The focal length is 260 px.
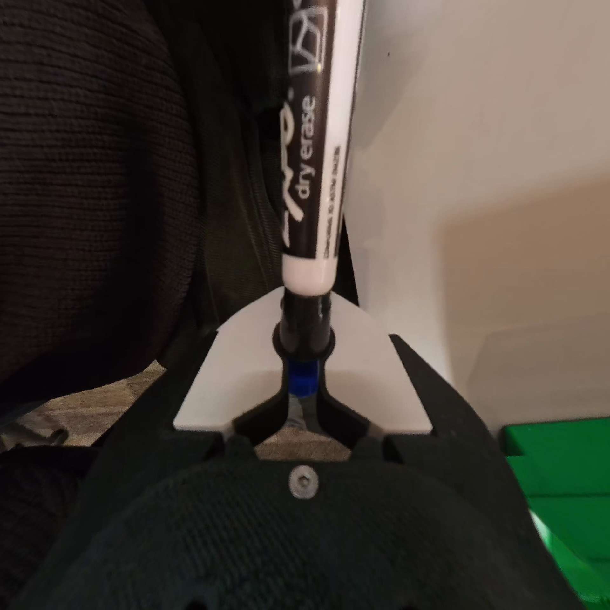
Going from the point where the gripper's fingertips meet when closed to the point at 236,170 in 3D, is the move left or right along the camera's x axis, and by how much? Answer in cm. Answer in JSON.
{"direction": "left", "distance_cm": 5.3}

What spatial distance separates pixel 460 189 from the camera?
0.437ft

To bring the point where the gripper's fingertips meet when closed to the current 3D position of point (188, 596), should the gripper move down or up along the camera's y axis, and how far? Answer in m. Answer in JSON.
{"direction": "down", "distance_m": 0.050}

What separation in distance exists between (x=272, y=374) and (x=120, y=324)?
0.170 metres

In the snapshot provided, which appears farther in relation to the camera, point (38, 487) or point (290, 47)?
point (38, 487)

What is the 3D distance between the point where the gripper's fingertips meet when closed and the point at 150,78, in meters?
0.155

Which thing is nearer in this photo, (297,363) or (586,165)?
(297,363)

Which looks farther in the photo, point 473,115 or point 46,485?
point 46,485

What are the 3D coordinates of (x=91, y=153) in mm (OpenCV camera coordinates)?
(-112, -79, 134)

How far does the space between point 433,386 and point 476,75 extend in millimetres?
142

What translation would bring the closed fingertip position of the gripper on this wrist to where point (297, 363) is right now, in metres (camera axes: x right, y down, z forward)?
(-0.002, 0.029, -0.052)

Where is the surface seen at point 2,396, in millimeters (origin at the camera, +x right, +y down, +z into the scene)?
(-206, 62, 175)

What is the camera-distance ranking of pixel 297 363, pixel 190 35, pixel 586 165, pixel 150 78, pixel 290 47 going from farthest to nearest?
pixel 190 35
pixel 150 78
pixel 586 165
pixel 297 363
pixel 290 47

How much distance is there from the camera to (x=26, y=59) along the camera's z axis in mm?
112

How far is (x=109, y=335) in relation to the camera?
0.625 feet

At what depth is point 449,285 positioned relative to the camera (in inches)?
5.93

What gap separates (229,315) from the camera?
0.249m

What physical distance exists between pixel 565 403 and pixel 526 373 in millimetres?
33

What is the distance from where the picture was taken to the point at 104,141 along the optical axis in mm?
137

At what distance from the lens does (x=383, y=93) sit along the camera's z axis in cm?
12.5

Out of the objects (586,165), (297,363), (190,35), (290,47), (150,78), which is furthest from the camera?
(190,35)

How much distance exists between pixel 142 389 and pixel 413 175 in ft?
4.501

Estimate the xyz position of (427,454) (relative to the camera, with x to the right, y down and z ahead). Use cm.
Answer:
(2.8, 3.5, 5.9)

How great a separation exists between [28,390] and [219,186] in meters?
0.206

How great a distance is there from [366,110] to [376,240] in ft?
0.210

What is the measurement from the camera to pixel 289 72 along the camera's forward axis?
0.055 meters

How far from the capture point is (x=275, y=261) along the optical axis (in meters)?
0.216
